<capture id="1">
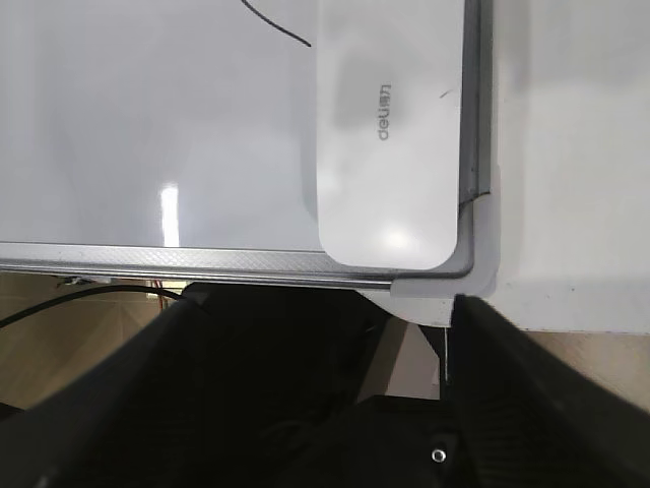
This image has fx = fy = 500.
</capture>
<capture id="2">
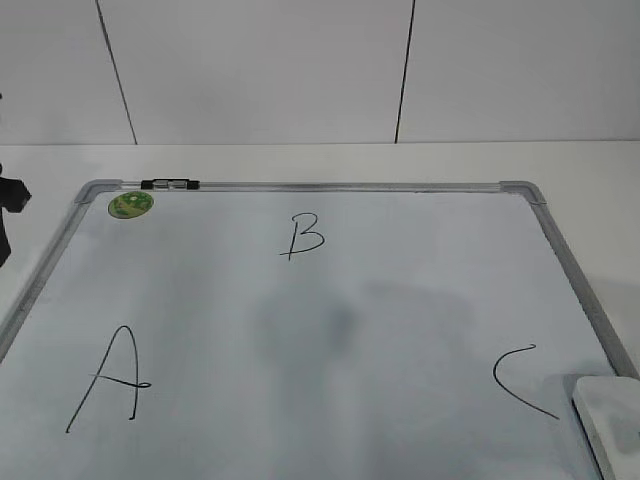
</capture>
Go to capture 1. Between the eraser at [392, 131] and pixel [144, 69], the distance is 15 cm.
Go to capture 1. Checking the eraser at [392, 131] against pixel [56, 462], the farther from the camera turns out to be the eraser at [392, 131].
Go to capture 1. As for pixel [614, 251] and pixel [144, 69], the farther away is pixel [144, 69].
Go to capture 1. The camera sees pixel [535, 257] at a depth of 24 cm.
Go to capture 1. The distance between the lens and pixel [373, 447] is 27 cm.
